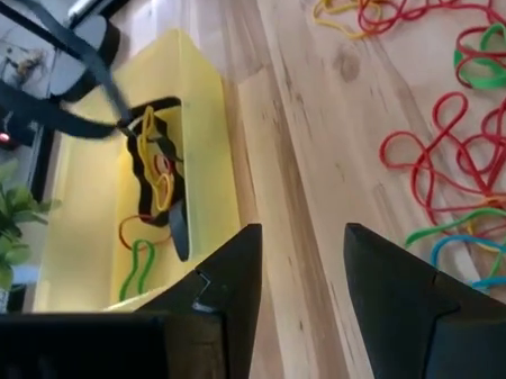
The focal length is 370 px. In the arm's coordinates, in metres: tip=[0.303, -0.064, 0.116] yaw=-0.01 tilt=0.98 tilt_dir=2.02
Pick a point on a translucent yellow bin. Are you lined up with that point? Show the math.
Translucent yellow bin: pixel (86, 267)
Going straight down, the gripper lands at: (423, 302)
Error right in the image: about -0.304 m
Error up in the image: about 0.059 m
Image right, in the arm's axes = (cos(yaw), sin(yaw)) = (cos(-0.01), sin(-0.01)) = (1.000, -0.010)
Image up, in the arm's axes = (-sin(yaw), cos(yaw)) = (0.010, 1.000)
Move = error right * image right + error up * image up = -0.304 * (1.000, -0.010) + 0.059 * (0.010, 1.000) = (-0.303, 0.062) m
Target = tip + move = (0.303, -0.064) + (-0.303, 0.062) = (0.000, -0.002) m
Length of the move = sqrt((-0.303)^2 + 0.062^2) = 0.309 m
Lined up (within 0.02 m)? 0.309 >= 0.02, so no
